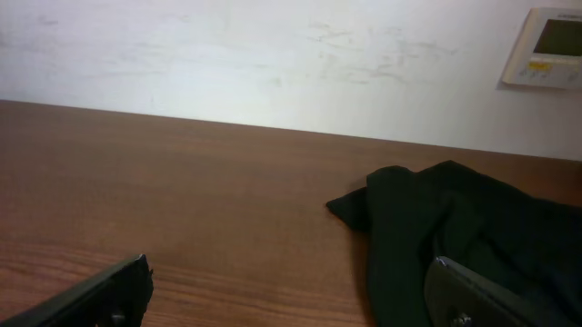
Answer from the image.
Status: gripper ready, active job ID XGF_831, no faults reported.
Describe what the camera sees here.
A crumpled piece of black cloth lies on the right side of a brown wooden surface. Behind it is a plain whitish wall or panel with some scuffs, and a pale device with a dark screen is partly in view at the top right. Two dark gripper fingers reach in from the bottom corners.
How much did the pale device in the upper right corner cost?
The photo can't show what the device cost, so I can't tell.
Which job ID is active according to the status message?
XGF_831
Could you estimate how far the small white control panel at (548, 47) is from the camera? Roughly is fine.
0.50 m
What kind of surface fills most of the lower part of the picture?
It is a brown surface with a wood grain look.
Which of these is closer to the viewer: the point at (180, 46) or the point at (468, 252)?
The point at (468, 252)
